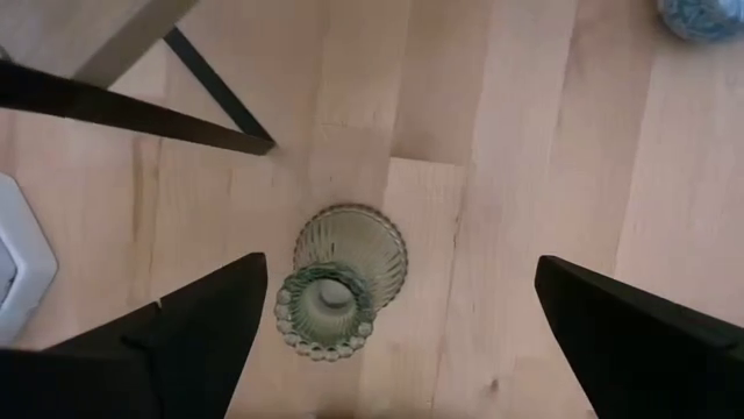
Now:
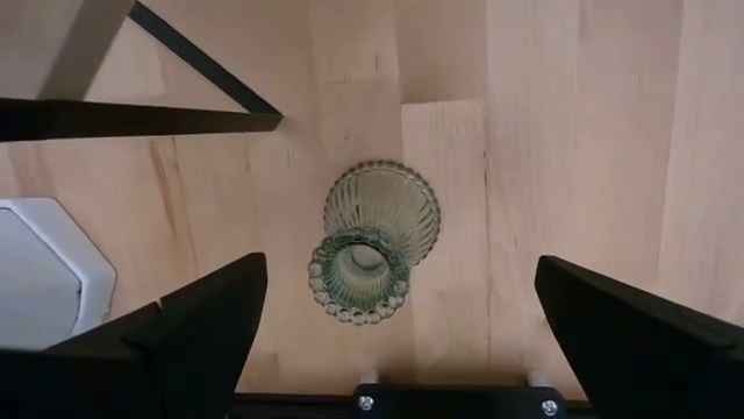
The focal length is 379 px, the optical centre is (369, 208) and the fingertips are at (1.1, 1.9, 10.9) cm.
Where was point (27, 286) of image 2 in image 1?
out of view
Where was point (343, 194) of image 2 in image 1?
[320, 230]
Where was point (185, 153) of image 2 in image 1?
[169, 160]
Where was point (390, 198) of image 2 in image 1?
[364, 242]
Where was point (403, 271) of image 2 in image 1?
[370, 313]
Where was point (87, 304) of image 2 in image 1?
[16, 295]
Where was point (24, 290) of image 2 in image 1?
out of view
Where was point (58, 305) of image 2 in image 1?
out of view
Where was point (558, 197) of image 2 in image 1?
[518, 270]
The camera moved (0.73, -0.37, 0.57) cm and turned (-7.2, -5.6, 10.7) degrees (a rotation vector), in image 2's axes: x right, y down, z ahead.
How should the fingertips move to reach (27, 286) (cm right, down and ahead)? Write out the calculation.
Match in image 1: out of view, so can't triangulate
Depth ≈ 23.1 cm
Right of the camera ≈ -21.1 cm
Down from the camera ≈ 4.8 cm
From the fingertips = (right, down, depth) - fingertips = (-21.1, 4.8, 23.1) - (1.1, 1.9, 10.9) = (-22.2, 2.9, 12.2) cm
Would closing now pinch that exact spot? no
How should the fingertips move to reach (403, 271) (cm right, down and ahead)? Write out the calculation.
Match in image 1: (370, 313)
Lens distortion: small
With the camera's turn undone = (370, 313) rotated by (7.2, 5.6, -10.7) degrees = (421, 259)
Disparity in x = 421 - 403 = 18 px
Pixels from centre = 421 - 369 = 52 px
Depth = (focal length * move right - pixels from centre * move ahead) / disparity = (379 * 0.73 - 52 * 0.57) / 18 = (276.67 - 29.64) / 18 = 247.03 / 18 = 13.7 cm
Right of the camera = (x - centre x) * depth / focal length = (403 - 369) * 13.7 / 379 = 1.2 cm
Down from the camera = (y - centre y) * depth / focal length = (271 - 208) * 13.7 / 379 = 2.3 cm
From the fingertips = (right, down, depth) - fingertips = (1.2, 2.3, 13.7) - (1.1, 1.9, 10.9) = (0.1, 0.4, 2.8) cm
Would closing now pinch that exact spot? no
